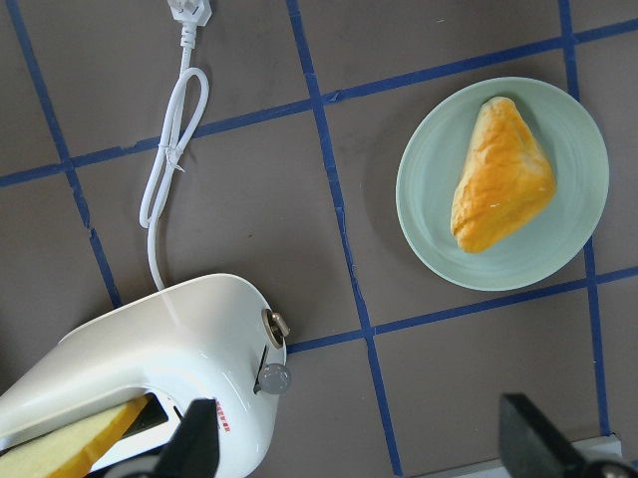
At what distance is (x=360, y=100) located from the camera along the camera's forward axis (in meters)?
0.433

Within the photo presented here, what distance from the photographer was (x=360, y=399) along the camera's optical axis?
19.95 inches

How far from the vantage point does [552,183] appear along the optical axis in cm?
41.0

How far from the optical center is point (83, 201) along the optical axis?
1.474 ft

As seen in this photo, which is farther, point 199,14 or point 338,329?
point 338,329

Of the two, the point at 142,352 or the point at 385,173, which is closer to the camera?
the point at 142,352

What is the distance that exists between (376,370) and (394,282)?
0.102 m

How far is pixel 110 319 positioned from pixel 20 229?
0.423 ft

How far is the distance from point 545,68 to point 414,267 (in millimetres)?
225

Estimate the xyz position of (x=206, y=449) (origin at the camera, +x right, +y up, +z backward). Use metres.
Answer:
(-0.033, -0.061, -0.130)

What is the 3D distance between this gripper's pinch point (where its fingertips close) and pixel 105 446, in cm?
21.3

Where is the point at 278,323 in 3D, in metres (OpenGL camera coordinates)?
(-0.043, -0.082, -0.433)

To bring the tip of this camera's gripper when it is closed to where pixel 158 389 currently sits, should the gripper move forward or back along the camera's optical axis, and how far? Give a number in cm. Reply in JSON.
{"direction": "forward", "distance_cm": 16.0}

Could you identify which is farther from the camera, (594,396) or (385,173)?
(594,396)

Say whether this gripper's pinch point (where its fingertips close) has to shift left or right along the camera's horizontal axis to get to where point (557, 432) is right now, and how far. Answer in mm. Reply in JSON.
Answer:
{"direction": "right", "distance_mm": 50}

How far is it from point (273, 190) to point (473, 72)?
218 millimetres

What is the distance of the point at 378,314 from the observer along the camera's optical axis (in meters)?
0.484

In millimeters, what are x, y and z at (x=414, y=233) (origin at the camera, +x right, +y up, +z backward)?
(87, 2, -448)

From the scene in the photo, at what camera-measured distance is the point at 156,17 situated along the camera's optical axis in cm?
41.1

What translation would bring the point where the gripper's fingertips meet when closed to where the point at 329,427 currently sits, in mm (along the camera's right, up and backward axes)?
(-6, -154, -355)

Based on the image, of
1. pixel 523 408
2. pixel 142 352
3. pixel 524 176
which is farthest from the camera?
pixel 524 176

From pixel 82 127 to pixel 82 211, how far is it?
3.18 inches

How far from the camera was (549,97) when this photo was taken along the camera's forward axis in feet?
1.369

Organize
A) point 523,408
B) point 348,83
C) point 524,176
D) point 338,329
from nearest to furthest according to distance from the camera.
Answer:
point 523,408, point 524,176, point 348,83, point 338,329

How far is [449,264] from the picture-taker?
46.0cm

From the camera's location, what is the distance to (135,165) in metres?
0.442

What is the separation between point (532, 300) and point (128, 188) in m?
0.426
